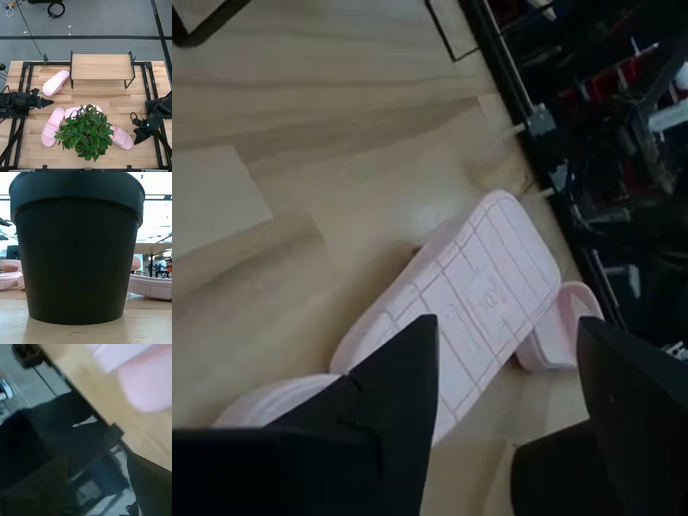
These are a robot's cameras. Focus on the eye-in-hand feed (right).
### Is the slide located at (463, 301) located at the right of the gripper, in this picture?
(A) Yes
(B) No
B

### Would the hand remain short of the slide located at (463, 301) following a 3 inches forward move along its axis?
(A) Yes
(B) No
A

